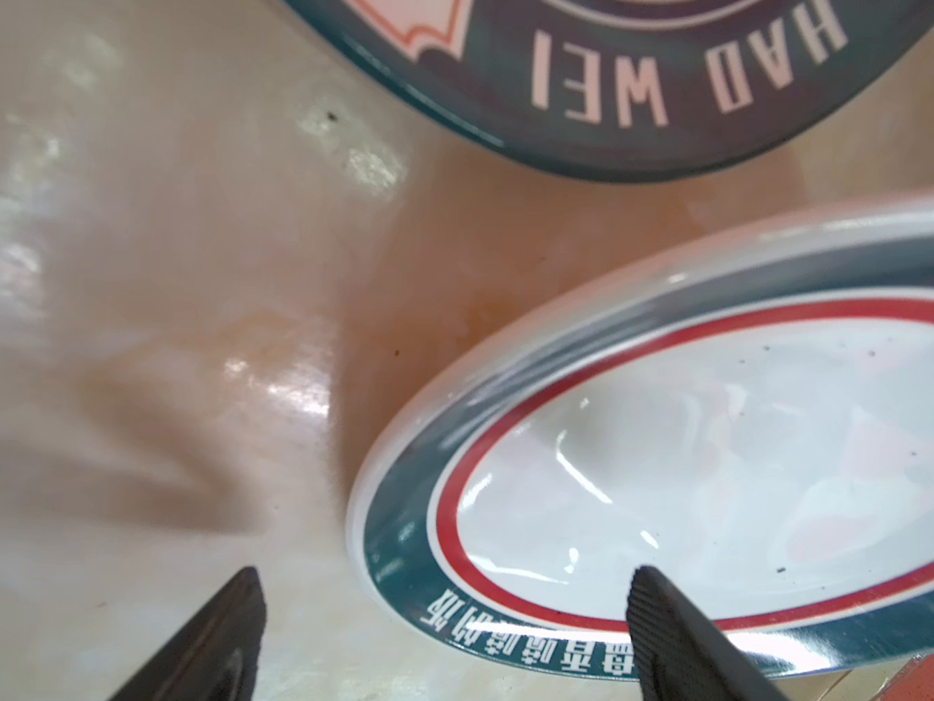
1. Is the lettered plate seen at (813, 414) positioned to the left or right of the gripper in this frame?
right
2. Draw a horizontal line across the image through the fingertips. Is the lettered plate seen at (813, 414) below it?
no
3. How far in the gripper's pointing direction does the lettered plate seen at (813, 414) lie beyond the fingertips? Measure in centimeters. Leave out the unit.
1.9
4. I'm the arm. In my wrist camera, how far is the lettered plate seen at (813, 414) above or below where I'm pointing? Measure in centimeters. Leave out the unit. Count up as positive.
2.6
